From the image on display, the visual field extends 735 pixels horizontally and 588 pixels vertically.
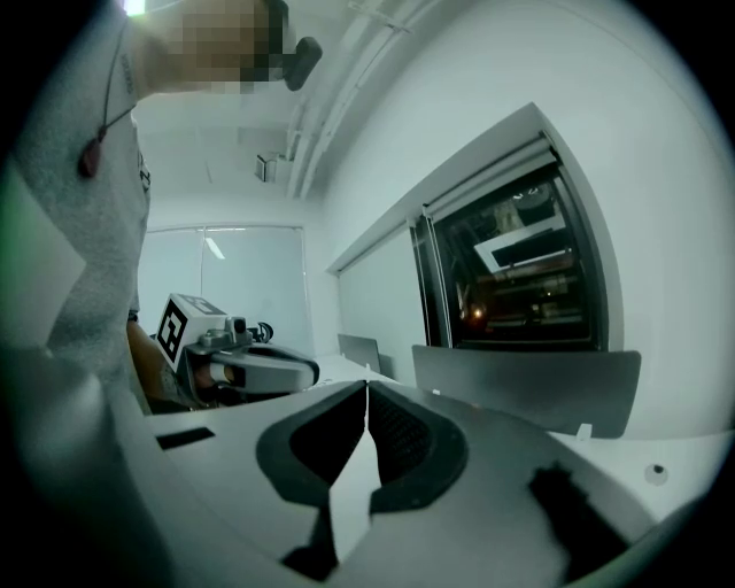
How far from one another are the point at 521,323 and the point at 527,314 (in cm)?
5.0

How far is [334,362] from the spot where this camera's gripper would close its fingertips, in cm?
162.5

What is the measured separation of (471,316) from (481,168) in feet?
2.446

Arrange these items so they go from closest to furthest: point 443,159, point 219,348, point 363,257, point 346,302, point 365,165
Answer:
point 219,348 → point 443,159 → point 365,165 → point 363,257 → point 346,302

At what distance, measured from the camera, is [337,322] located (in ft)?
6.724

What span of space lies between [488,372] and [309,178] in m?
2.295

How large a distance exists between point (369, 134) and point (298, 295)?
1.747m

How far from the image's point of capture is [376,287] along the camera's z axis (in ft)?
4.647

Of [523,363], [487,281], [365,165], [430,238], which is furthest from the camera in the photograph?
[365,165]

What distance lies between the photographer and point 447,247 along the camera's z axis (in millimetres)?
916

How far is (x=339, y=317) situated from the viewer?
206.8 centimetres

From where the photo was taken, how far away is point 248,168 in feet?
5.694

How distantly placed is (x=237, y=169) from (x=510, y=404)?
3248mm

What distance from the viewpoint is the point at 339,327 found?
2.050 meters

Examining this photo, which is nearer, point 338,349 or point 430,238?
point 430,238

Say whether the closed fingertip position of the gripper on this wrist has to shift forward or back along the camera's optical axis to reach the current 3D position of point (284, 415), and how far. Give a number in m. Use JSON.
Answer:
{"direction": "back", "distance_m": 0.044}

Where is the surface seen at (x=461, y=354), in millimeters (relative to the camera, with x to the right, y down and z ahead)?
(332, 214, 566)

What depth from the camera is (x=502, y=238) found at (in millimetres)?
672

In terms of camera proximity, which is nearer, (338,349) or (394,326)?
(394,326)

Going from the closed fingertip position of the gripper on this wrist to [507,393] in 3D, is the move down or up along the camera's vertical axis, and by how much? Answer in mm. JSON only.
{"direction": "down", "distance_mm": 254}

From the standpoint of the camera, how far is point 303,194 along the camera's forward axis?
1962mm

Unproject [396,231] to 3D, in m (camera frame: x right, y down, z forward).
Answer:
(0.193, -0.448, 1.166)

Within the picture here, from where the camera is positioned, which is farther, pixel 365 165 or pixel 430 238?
pixel 365 165

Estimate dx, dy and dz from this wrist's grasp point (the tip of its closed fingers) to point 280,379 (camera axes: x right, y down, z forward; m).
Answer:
(-0.078, 0.028, 0.039)

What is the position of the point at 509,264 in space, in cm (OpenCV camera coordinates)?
(64.5, -14.0, 66.4)

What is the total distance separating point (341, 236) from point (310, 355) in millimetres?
1360

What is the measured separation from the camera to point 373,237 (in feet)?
4.312
